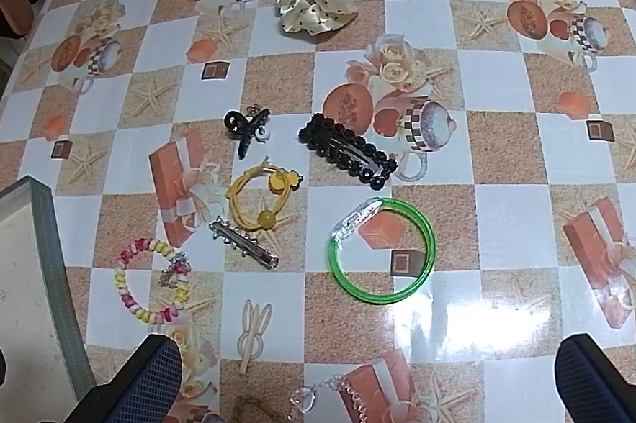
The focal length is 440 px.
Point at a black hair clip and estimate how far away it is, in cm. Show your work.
Location: (324, 136)
Edge pixels: (306, 125), (389, 176)
Size in the image = sqrt((389 - 306)^2 + (176 - 125)^2) = 97 px
True size ≈ 8.0 cm
Distance = focal length * true size / size in the image = 440 * 8.0 / 97 = 36.3 cm
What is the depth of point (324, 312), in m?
0.314
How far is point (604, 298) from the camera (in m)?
0.305
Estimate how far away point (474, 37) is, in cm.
38.4
